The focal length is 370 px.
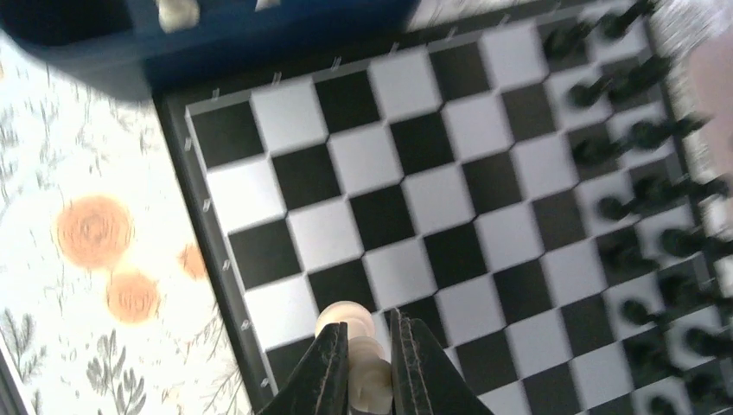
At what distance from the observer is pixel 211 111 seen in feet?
0.609

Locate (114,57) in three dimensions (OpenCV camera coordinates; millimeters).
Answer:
(-100, -61, 145)

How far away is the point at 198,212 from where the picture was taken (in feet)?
0.609

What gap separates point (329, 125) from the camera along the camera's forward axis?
0.193m

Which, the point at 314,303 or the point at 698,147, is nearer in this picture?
the point at 314,303

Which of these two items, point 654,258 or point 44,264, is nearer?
point 44,264

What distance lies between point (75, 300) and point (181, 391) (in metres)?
0.074

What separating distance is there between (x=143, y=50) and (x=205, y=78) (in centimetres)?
3.8

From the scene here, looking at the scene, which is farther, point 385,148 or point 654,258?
point 654,258

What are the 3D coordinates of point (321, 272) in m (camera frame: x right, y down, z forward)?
(-0.024, 0.032, 0.193)

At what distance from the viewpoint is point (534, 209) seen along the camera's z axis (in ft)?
0.680

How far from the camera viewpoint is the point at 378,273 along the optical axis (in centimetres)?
19.6

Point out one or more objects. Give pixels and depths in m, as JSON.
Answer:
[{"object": "board", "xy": [406, 217], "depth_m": 0.198}]

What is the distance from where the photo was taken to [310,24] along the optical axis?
167 mm

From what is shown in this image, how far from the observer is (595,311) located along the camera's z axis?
213mm

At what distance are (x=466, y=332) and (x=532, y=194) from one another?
85mm

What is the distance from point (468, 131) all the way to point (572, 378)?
0.502ft

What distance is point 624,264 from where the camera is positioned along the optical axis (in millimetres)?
214
